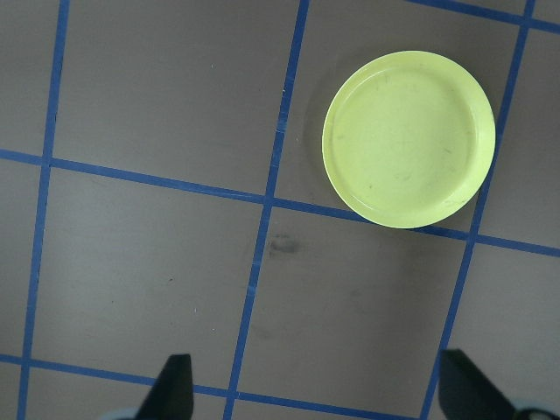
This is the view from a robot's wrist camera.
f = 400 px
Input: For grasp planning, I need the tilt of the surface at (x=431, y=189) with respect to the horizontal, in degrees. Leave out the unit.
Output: 3
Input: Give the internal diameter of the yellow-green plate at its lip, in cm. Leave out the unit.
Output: 17.5
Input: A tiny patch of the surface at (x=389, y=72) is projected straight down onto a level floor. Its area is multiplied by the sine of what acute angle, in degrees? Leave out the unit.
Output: 72
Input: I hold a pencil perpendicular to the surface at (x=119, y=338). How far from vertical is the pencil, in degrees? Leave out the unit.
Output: 0
